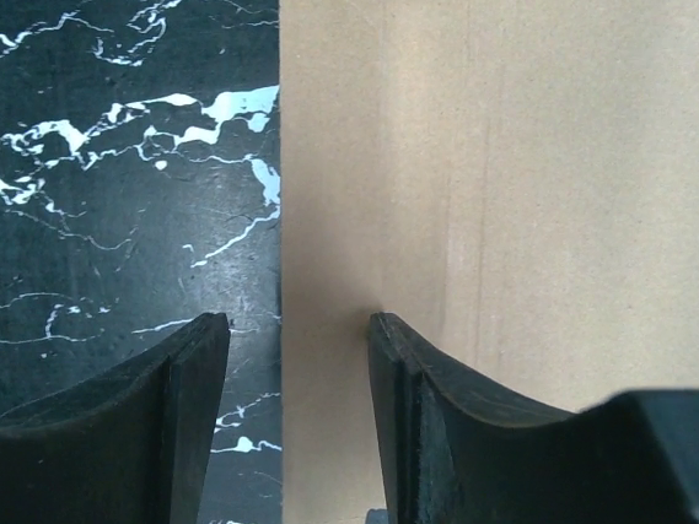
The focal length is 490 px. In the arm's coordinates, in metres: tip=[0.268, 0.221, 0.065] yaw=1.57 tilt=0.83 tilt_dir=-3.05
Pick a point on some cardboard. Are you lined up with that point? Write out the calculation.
Cardboard: at (498, 141)
Where the gripper would land if it went straight down: (300, 315)
Offset right in the picture ≈ 0.064 m
Offset up in the picture ≈ 0.058 m
Picture right, in the arm's axes = (cos(yaw), sin(yaw)) = (cos(1.57), sin(1.57)) = (0.001, 1.000)
Picture up, in the arm's axes = (-sin(yaw), cos(yaw)) = (-1.000, 0.001)
Move = offset right * picture right + offset up * picture up = 0.064 * (0.001, 1.000) + 0.058 * (-1.000, 0.001) = (-0.058, 0.064) m
Goal = tip + move = (0.268, 0.221) + (-0.058, 0.064) = (0.210, 0.285) m
Length of the move = sqrt((-0.058)^2 + 0.064^2) = 0.086 m
Lined up (within 0.02 m)? 0.086 >= 0.02, so no
